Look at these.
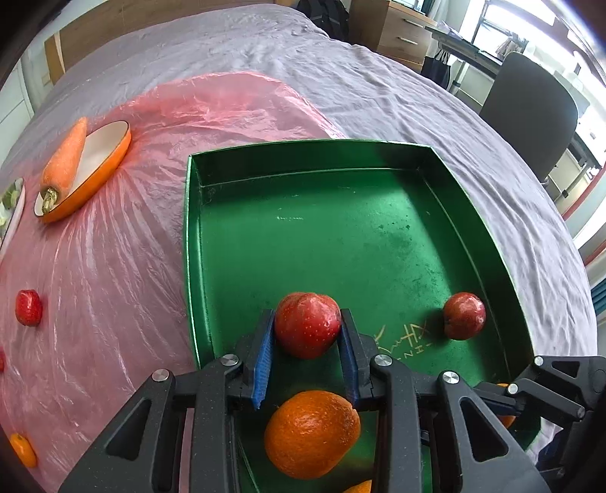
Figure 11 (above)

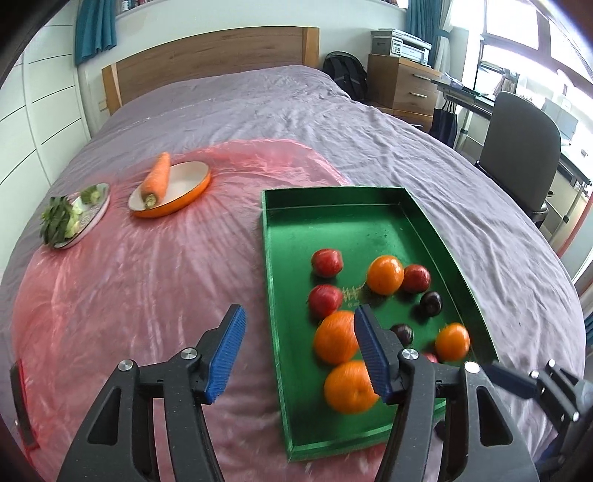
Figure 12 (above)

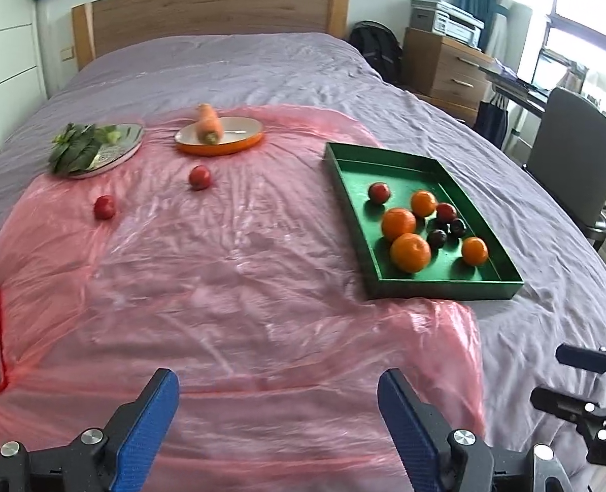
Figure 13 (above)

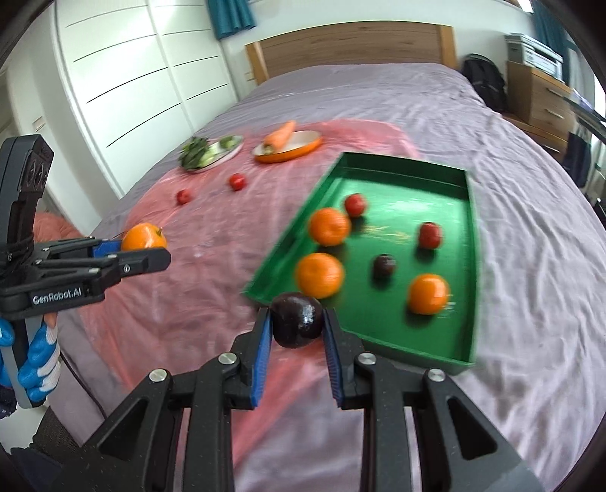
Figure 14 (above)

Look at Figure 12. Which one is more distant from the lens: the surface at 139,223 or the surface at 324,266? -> The surface at 139,223
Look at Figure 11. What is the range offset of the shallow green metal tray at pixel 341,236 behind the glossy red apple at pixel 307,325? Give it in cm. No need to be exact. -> Roughly 6 centimetres
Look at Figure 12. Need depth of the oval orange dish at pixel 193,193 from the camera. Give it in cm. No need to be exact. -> Roughly 34 centimetres
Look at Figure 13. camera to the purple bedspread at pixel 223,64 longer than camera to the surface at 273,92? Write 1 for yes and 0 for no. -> 1
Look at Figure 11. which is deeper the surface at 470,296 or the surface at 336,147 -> The surface at 336,147
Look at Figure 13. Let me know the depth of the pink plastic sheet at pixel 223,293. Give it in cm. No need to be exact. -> Roughly 29 centimetres
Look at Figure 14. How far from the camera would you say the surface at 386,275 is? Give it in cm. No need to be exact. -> Roughly 23 centimetres
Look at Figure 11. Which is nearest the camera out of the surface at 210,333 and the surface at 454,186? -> The surface at 210,333
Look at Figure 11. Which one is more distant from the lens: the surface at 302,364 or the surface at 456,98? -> The surface at 456,98
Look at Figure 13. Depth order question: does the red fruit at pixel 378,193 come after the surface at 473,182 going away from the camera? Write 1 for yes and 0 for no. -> 0
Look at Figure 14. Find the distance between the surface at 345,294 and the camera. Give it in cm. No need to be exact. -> Roughly 23 centimetres
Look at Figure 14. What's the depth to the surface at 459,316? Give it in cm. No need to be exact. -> Roughly 18 centimetres
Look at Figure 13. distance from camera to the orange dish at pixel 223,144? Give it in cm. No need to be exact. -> Roughly 50 centimetres
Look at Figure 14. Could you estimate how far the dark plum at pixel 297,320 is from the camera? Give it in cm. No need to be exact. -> Roughly 11 centimetres
